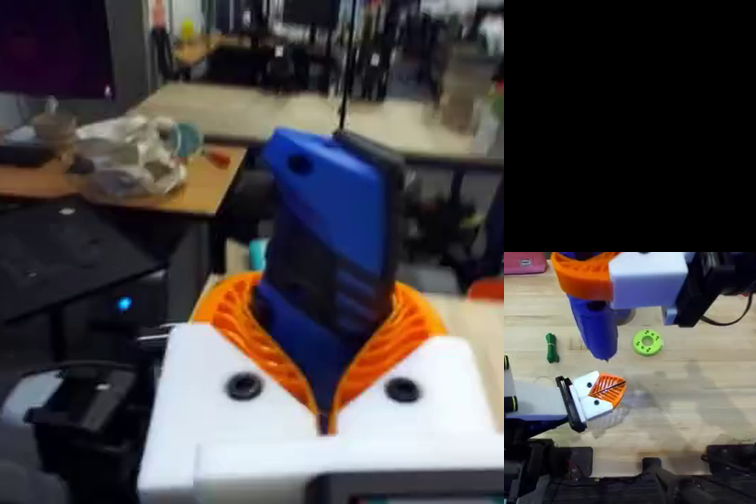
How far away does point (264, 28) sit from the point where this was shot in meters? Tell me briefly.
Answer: Roughly 3.11 m from the viewpoint.
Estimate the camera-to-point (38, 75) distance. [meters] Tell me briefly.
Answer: It's about 1.67 m away.
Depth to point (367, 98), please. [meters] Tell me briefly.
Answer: 2.53 m, roughly.
